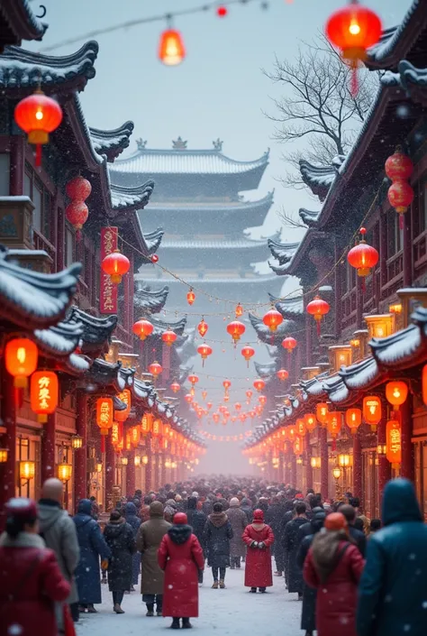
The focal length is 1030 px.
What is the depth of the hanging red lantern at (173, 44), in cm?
1105.5
